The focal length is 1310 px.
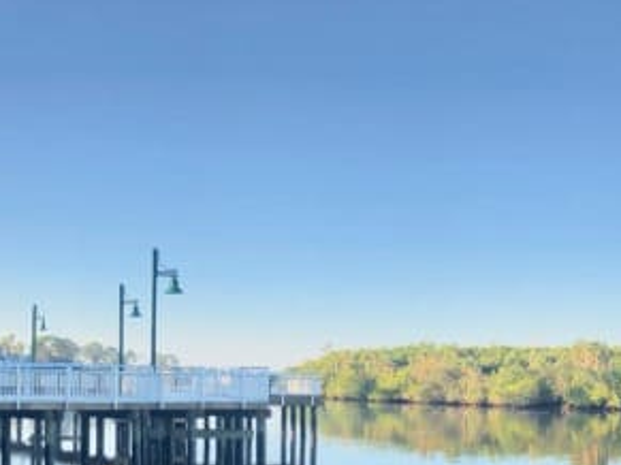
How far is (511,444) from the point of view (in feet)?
192

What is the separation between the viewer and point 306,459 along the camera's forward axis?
46.8 m

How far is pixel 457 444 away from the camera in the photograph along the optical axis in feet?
187

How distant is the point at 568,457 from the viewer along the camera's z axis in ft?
170

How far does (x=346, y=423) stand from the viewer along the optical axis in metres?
72.7

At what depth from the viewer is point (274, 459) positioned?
4962 cm

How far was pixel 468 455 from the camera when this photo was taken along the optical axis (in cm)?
5141

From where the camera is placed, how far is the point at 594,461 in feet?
164

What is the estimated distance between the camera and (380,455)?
5023cm
